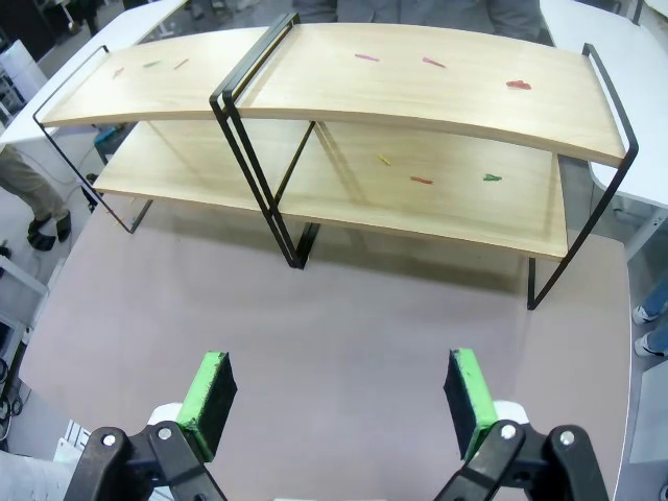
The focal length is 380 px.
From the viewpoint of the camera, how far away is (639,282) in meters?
1.249

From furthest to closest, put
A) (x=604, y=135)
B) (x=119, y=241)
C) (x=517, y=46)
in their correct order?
(x=119, y=241) → (x=517, y=46) → (x=604, y=135)

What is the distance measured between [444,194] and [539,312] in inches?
10.20

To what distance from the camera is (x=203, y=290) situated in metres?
0.660

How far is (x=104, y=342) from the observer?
2.072 ft

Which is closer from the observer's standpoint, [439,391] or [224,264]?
[439,391]

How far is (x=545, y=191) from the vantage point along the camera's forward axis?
0.470 metres

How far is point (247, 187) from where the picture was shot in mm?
550

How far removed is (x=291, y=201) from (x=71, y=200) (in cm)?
241.0

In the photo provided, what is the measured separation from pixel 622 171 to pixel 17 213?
3555 millimetres

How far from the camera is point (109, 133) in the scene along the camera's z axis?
1788mm

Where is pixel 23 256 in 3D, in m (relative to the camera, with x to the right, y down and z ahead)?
(-2.233, -0.010, 2.057)

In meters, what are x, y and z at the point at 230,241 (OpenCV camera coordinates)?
(-0.200, -0.031, 0.706)

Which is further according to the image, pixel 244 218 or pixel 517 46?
pixel 244 218

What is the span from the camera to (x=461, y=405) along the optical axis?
12.0 centimetres

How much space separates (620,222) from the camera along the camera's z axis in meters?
1.330

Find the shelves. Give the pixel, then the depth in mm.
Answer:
(419, 90), 336 mm

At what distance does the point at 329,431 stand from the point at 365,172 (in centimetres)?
37.9
